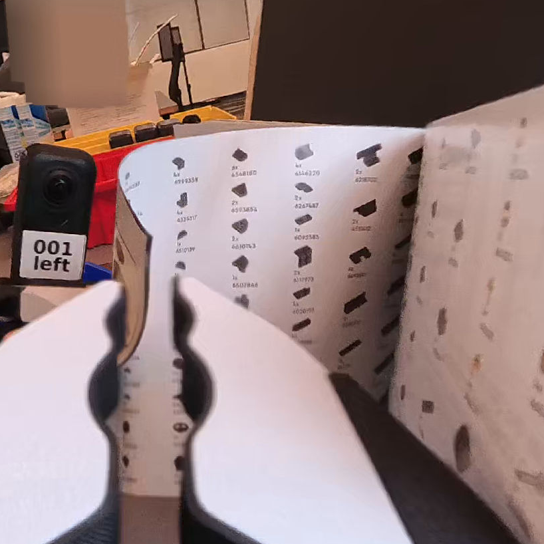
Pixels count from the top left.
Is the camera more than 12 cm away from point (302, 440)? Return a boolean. False
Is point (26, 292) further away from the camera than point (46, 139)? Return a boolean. False
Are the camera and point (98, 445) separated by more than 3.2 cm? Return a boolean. True
